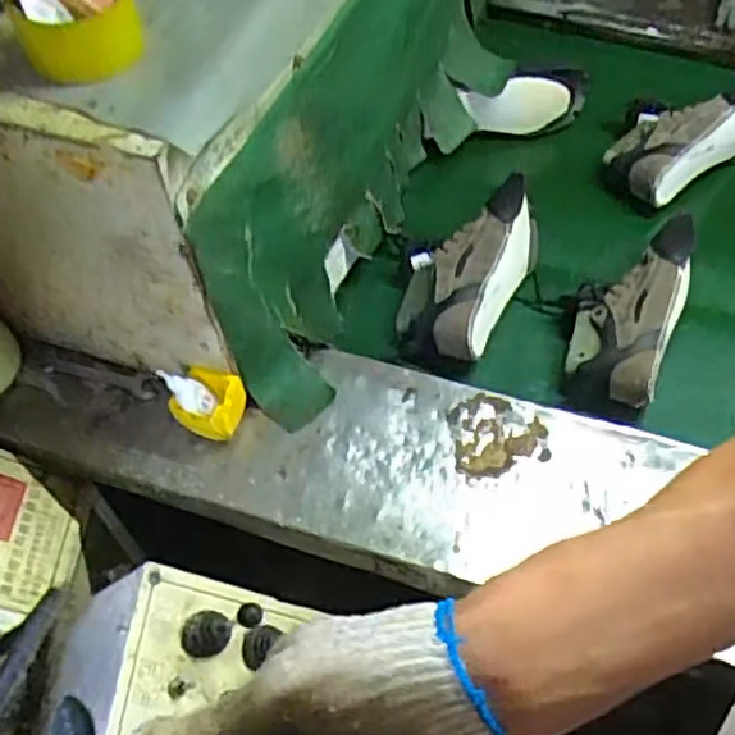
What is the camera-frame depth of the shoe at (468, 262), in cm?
106.8
